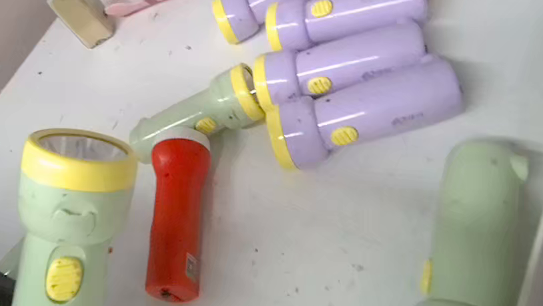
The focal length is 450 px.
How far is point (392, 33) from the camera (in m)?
0.313
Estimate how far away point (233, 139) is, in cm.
38.2
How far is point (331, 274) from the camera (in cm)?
27.8
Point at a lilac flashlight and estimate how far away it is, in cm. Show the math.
Location: (407, 98)
Opposite edges: (272, 143), (458, 81)
Size in the image = √((458 − 272)² + (143 − 81)²) = 196 px
Real size ≈ 11.9 cm
Distance = focal length × real size / size in the image = 450 × 11.9 / 196 = 27.3 cm
